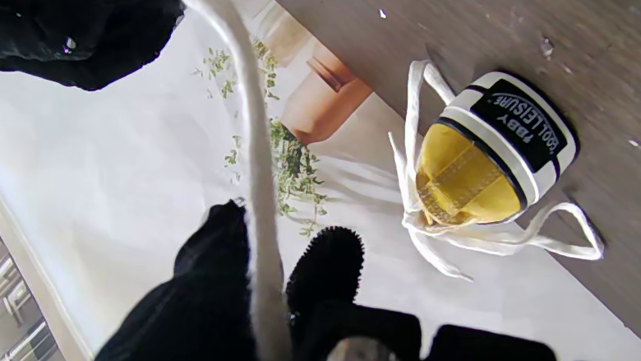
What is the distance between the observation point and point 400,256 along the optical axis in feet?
1.645

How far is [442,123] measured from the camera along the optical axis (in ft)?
0.685

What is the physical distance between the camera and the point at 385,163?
0.533 meters

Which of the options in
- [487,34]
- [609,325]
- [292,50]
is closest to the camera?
[487,34]

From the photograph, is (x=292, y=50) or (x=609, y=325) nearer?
(x=609, y=325)

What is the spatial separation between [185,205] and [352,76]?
10.81 inches

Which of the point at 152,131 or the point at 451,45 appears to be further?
the point at 152,131

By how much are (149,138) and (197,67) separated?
0.119m

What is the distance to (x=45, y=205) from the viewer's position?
0.678m

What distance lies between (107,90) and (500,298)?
1.975 feet

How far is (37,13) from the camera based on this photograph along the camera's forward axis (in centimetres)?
18.1

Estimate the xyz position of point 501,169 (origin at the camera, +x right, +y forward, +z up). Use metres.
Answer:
(0.078, 0.191, 0.004)

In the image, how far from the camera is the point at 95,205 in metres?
0.654

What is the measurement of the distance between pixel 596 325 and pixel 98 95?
27.75 inches

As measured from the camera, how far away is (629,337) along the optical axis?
0.407 meters

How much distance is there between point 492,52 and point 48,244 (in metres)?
0.676

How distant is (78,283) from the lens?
637mm

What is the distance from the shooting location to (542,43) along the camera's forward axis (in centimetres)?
16.3

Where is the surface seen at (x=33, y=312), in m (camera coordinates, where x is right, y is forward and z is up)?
(-0.418, 0.648, -0.193)

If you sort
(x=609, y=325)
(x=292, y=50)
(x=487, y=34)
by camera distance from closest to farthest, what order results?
(x=487, y=34), (x=609, y=325), (x=292, y=50)

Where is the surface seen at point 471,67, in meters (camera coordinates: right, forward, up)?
(0.078, 0.239, 0.057)

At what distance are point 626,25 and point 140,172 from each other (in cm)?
61.7

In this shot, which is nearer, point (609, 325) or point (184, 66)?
point (609, 325)
